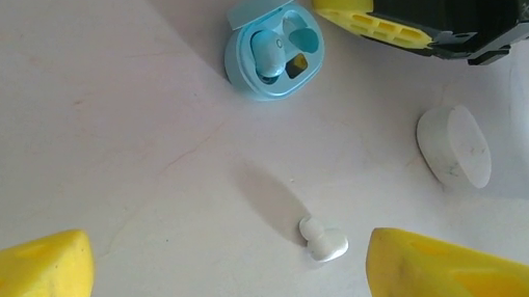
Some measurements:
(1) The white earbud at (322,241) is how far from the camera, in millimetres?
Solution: 199 millimetres.
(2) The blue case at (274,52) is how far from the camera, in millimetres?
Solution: 181 millimetres.
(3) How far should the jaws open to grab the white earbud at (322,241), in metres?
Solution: 0.015 metres.
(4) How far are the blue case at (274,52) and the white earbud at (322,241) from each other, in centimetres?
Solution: 9.5 centimetres.
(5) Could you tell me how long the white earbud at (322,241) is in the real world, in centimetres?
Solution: 2.5 centimetres.
